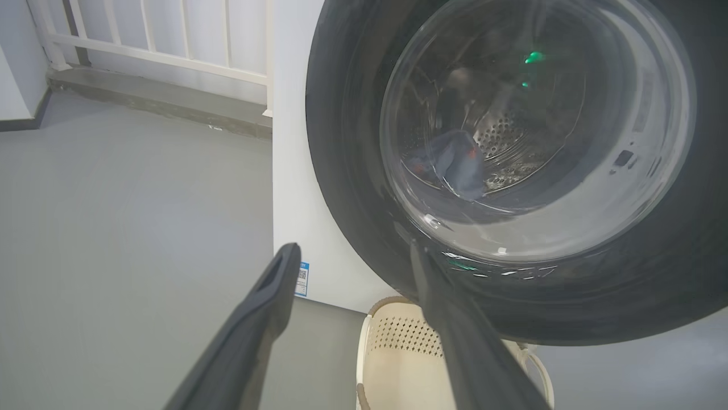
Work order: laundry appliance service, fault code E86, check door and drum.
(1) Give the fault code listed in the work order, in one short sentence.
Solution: The fault code listed is E86.
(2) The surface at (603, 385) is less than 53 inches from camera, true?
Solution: Yes.
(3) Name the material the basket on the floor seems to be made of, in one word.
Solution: Plastic
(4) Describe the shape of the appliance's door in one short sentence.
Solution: The door is round.
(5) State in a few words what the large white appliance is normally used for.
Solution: Washing clothes
